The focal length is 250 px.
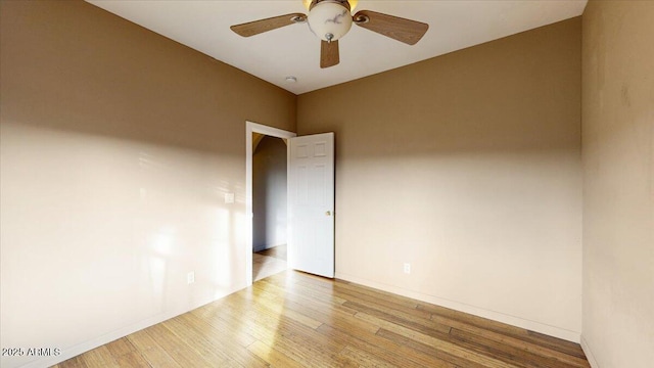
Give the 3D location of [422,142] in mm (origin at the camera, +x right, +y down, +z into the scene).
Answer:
(1074, -465, 2834)

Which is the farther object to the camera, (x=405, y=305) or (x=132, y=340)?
(x=405, y=305)

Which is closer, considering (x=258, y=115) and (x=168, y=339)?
(x=168, y=339)

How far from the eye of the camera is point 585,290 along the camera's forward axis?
2.03m

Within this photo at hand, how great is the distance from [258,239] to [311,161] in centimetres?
225

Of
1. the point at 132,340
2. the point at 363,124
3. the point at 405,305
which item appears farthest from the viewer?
the point at 363,124

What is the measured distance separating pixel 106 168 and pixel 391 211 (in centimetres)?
280

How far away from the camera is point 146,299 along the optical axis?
2301 mm

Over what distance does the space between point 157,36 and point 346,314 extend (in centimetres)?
325

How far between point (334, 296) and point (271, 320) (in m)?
0.81

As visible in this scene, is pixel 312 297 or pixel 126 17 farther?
pixel 312 297

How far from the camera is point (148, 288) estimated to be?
231 cm

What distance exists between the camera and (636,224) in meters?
1.28

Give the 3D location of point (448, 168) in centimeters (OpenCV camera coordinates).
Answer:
(128, -17, 267)

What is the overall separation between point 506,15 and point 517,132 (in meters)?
0.98

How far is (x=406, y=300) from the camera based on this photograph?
2.86m

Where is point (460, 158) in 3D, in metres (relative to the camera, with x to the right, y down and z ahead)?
(1.38, -0.26, 2.60)

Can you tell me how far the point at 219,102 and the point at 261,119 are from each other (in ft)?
1.96

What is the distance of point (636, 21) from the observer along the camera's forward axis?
1.28m

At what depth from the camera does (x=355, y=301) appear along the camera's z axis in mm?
2832

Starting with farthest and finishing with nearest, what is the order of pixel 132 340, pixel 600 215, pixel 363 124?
1. pixel 363 124
2. pixel 132 340
3. pixel 600 215

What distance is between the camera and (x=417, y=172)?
2.86m

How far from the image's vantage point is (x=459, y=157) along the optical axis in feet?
8.55
